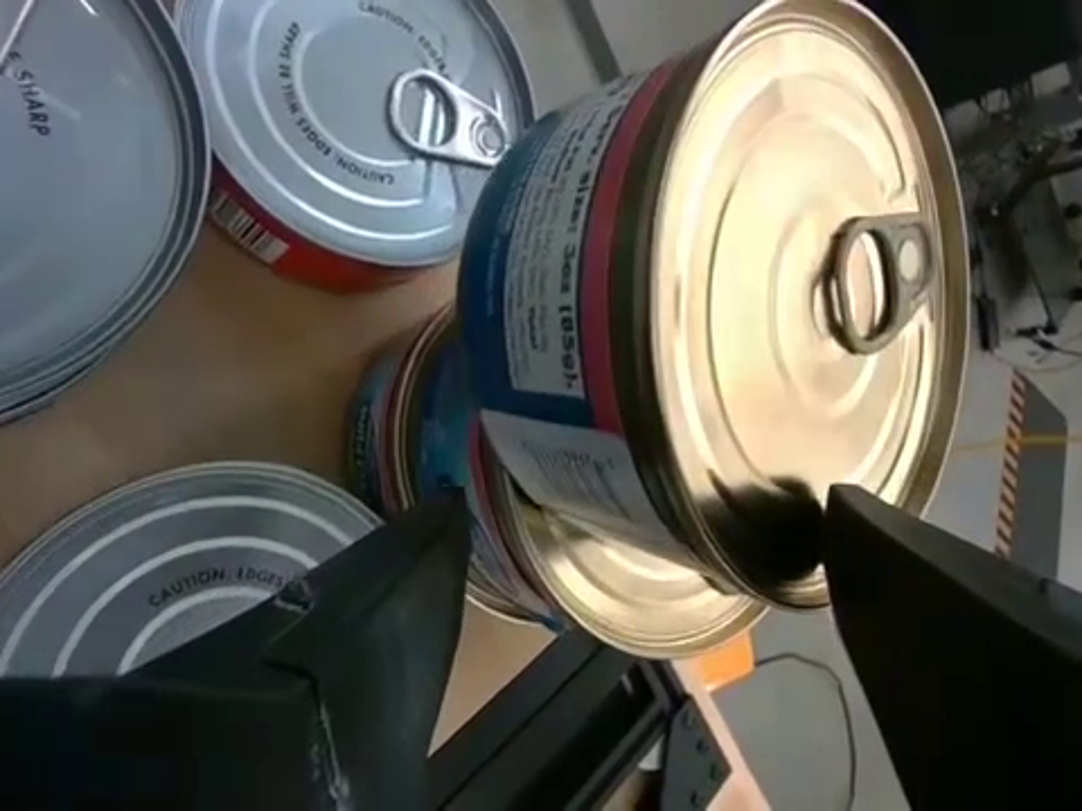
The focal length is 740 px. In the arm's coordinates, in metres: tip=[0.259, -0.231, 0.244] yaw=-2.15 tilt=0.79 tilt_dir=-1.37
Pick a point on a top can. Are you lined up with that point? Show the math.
Top can: pixel (720, 316)
Spot straight below the gripper: (664, 524)
Gap right in the picture ≈ -0.005 m (as if seen from straight overhead; perspective puts the point's pixel right of the landing spot)
Gap up in the picture ≈ 0.026 m
Picture right, in the arm's axes = (cos(yaw), sin(yaw)) = (cos(-2.15), sin(-2.15)) = (-0.547, -0.837)
Picture up, in the arm's axes = (-sin(yaw), cos(yaw)) = (0.837, -0.547)
Move = gap right × picture right + gap up × picture up = -0.005 × (-0.547, -0.837) + 0.026 × (0.837, -0.547) = (0.024, -0.010) m
New position = tip + move = (0.259, -0.231) + (0.024, -0.010) = (0.283, -0.241) m
Distance to move = √(0.024² + (-0.010)²) = 0.026 m
Lined up (within 0.02 m)? 0.026 ≥ 0.02, so no
